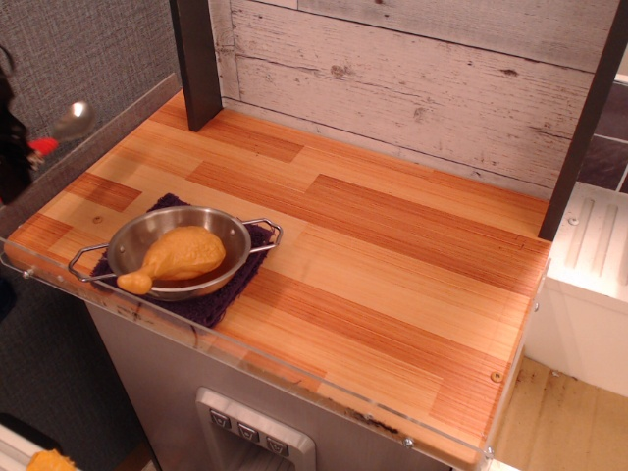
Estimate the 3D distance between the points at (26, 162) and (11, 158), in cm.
1.4
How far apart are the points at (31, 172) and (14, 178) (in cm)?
1.3
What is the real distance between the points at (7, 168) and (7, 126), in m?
0.035
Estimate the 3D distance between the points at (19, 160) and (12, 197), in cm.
4.0
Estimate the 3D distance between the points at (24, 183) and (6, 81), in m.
0.073
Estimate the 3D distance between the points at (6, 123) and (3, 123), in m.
0.002
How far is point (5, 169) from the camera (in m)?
0.408
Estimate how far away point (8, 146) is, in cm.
40.3
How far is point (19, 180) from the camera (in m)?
0.434
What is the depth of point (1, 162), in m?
0.404
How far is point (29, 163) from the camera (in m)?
0.399
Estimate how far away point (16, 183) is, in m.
0.433
